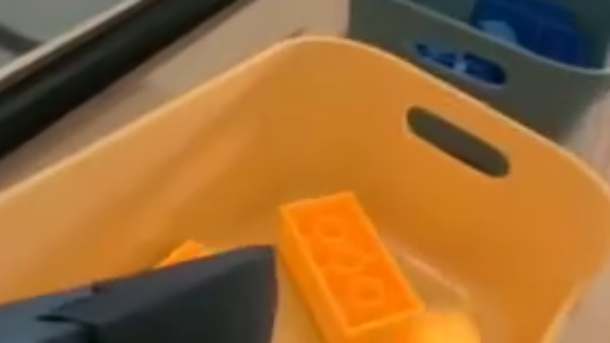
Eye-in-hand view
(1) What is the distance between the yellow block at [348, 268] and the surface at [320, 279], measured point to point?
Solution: Around 0.012 meters.
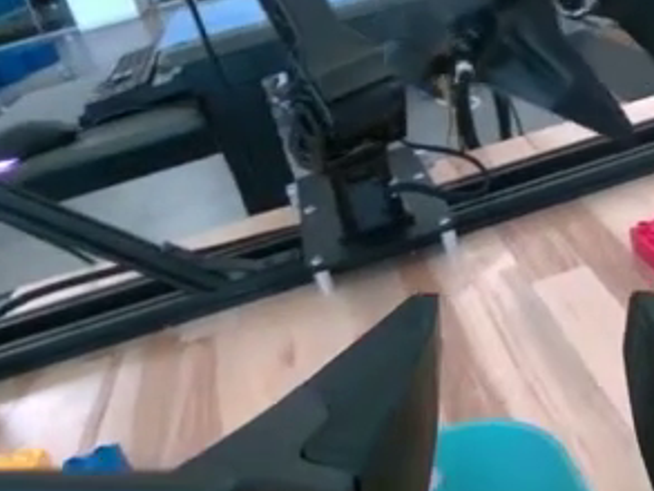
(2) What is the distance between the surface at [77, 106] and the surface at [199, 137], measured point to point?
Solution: Around 0.218 meters.
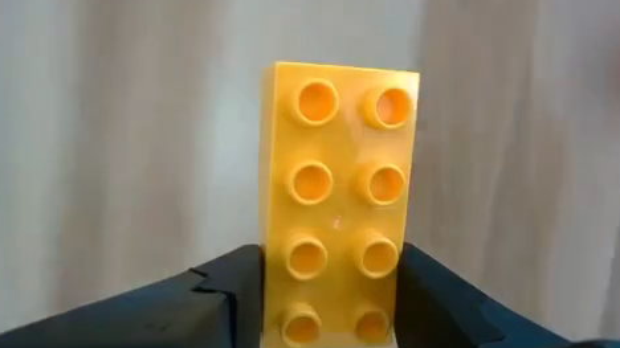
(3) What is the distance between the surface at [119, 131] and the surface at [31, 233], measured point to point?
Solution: Around 0.067 meters.
